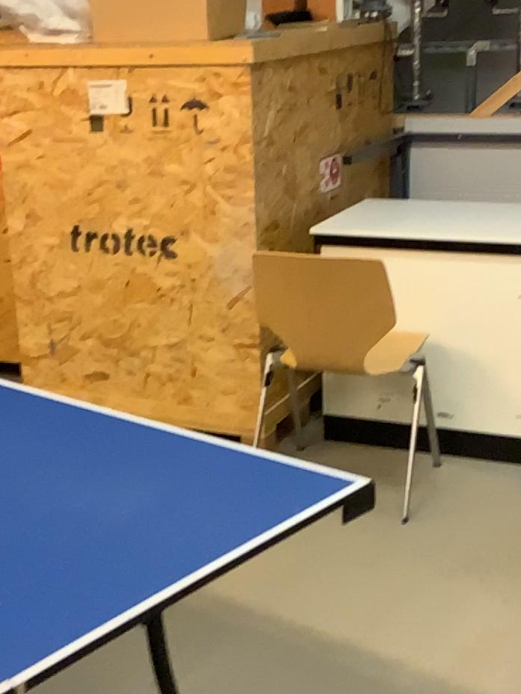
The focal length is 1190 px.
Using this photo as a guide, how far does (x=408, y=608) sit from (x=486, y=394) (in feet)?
3.41

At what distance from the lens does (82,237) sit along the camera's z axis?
411 centimetres

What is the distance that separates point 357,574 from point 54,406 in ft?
4.01

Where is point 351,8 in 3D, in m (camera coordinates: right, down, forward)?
(0.36, -1.35, 4.76)

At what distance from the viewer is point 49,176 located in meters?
4.10

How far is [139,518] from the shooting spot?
1.84 m

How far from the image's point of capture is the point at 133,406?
4214mm

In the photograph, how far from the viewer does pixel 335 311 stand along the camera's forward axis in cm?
344

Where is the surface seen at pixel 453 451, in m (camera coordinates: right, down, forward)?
(0.66, 0.36, 4.07)

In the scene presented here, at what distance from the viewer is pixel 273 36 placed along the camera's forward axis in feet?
13.3

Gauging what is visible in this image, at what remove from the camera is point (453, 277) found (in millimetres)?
3865

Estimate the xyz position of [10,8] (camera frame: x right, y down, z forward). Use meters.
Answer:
(-0.82, -1.11, 3.91)

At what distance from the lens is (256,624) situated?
3.00 metres

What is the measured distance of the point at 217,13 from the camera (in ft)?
13.4
